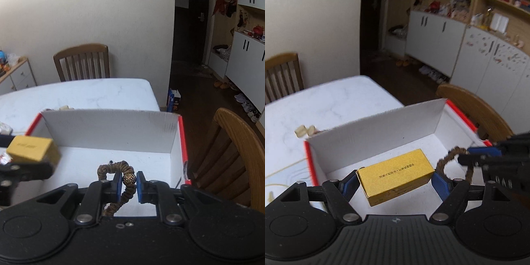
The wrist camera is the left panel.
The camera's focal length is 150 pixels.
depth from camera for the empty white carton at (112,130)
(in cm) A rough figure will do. 29 centimetres.
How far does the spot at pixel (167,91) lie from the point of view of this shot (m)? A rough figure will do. 1.42 metres.
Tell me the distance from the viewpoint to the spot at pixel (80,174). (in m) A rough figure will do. That's 0.29 metres.
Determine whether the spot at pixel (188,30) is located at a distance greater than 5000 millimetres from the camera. No.
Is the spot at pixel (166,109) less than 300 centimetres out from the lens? Yes.
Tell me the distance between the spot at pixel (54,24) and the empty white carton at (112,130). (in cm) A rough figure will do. Roughly 120 centimetres.
